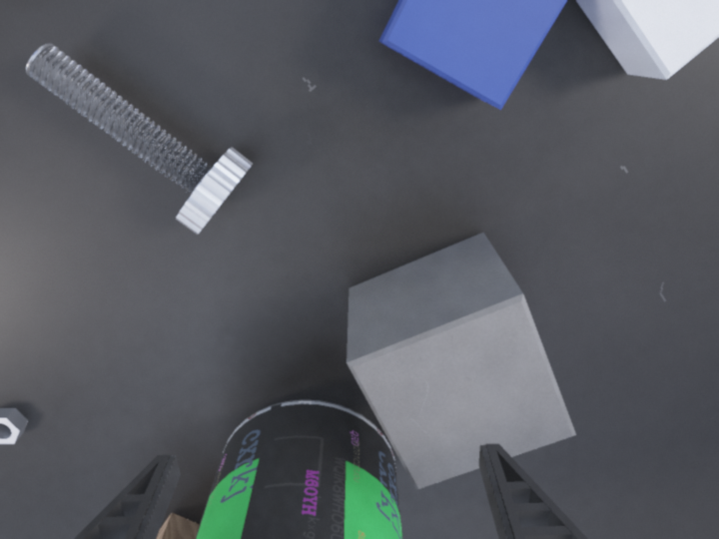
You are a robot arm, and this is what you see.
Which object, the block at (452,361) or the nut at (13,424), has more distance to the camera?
The nut
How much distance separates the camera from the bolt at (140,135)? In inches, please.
6.3 in
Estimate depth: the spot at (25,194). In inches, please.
7.4 in
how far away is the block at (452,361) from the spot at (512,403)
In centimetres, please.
2.4 cm
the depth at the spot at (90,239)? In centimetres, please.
19.4 cm
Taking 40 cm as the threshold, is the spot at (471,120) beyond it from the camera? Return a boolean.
False
